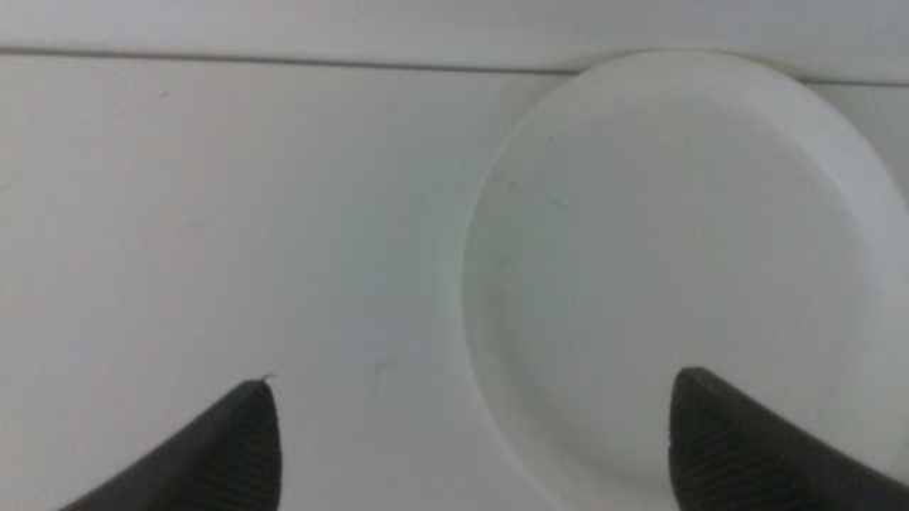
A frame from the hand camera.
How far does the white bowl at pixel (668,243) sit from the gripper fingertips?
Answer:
About 172 millimeters from the white bowl at pixel (668,243).
